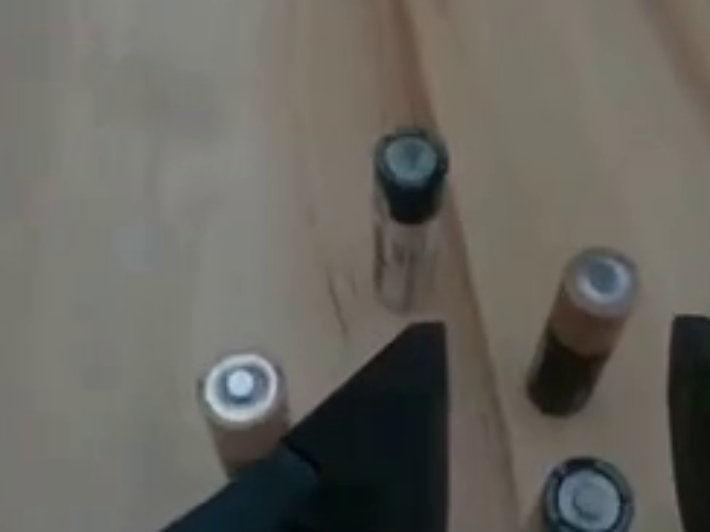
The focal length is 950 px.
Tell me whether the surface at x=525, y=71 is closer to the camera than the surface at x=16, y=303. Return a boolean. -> false
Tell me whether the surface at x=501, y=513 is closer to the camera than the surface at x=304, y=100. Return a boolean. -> true
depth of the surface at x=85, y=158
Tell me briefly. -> 233 mm, roughly.
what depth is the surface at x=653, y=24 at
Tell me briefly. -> 255 mm or so.
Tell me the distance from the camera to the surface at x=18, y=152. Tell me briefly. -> 234 mm from the camera.
